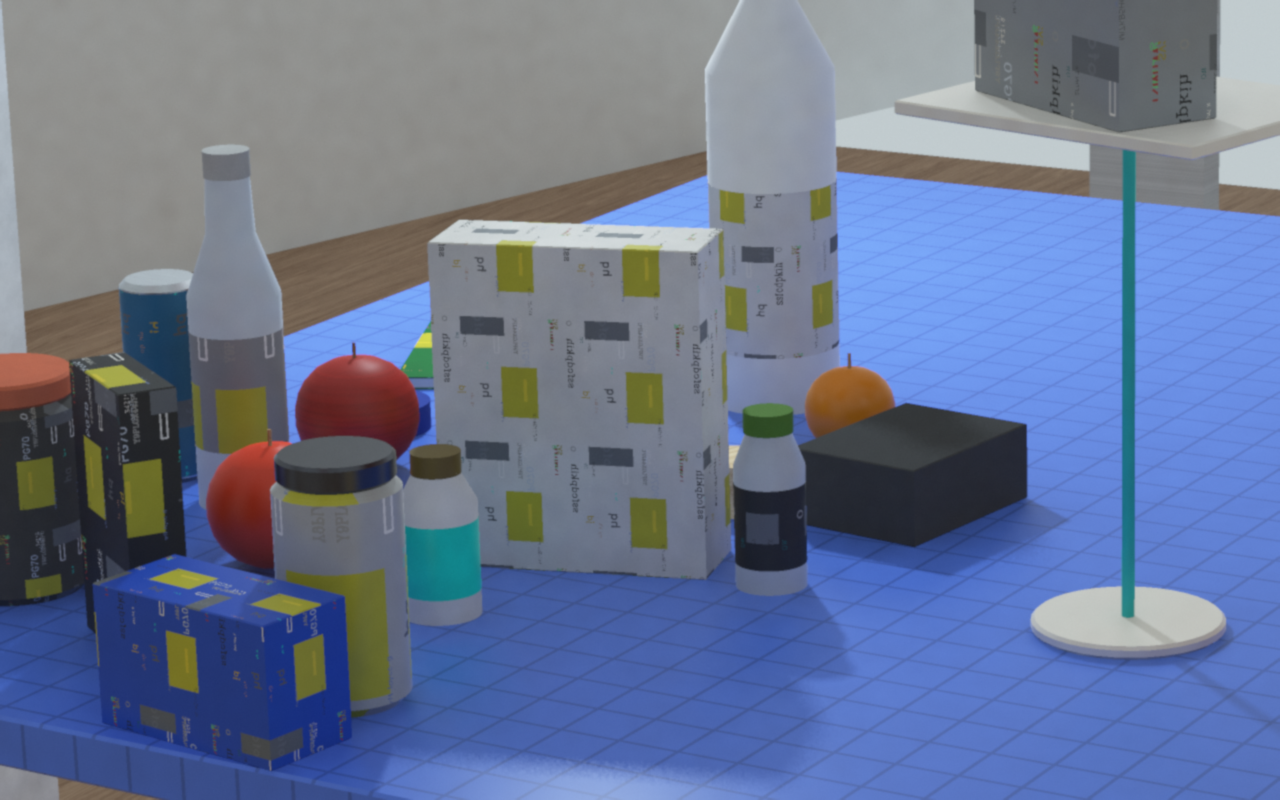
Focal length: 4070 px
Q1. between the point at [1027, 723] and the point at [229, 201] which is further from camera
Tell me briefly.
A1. the point at [229, 201]

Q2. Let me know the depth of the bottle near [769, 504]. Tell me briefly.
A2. It's roughly 2.39 m from the lens.

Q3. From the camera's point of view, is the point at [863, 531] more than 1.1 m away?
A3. yes

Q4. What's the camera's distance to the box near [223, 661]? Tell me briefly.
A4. Depth: 2.15 m.

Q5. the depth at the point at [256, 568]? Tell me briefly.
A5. I'd estimate 2.49 m.

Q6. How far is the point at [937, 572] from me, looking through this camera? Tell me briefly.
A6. Estimated at 2.44 m.

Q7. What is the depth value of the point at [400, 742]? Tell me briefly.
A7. 2.18 m or so.

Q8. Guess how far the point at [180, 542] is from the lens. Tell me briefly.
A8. Maybe 2.30 m.

